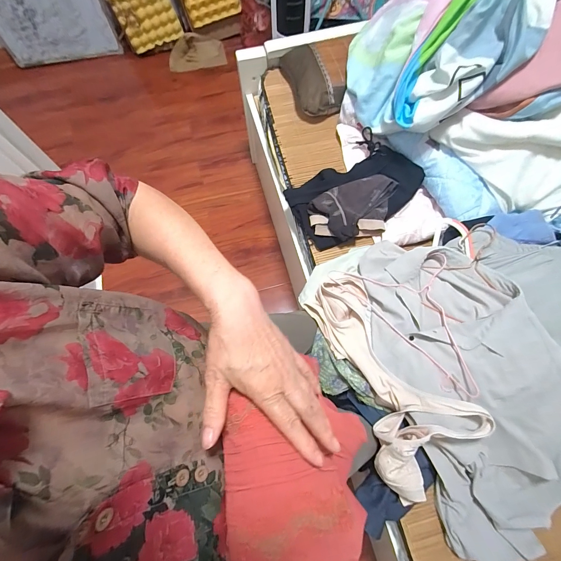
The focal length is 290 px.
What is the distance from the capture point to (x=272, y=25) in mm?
1506

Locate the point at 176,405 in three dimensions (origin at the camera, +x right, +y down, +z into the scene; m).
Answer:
(-0.099, 0.118, 0.274)

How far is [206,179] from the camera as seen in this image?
4.556 feet

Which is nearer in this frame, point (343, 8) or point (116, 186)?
point (116, 186)

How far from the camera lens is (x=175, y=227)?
12.40 inches

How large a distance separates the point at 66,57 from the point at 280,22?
4.059 ft

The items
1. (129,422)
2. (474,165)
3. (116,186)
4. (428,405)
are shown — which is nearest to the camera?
(129,422)

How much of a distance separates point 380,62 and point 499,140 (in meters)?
0.374

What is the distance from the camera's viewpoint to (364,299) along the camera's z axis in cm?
67.8

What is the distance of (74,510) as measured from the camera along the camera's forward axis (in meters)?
0.174

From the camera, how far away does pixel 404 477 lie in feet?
1.816

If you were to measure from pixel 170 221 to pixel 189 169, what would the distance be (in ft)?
4.066

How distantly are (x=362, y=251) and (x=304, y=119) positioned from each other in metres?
0.505

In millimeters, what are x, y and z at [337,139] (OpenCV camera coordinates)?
(176, -433, 883)

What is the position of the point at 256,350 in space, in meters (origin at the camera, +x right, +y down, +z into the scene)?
(-0.022, 0.065, 0.269)

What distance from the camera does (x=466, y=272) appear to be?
0.616m

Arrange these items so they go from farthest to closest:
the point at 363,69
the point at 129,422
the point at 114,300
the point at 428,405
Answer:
the point at 363,69 > the point at 428,405 > the point at 114,300 > the point at 129,422

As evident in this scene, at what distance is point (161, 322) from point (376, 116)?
0.813 metres

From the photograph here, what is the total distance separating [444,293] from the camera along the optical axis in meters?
0.613

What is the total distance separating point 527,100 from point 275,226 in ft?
2.828

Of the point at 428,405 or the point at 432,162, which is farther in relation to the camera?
the point at 432,162

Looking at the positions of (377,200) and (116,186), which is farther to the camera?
(377,200)

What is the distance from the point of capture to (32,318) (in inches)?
7.77
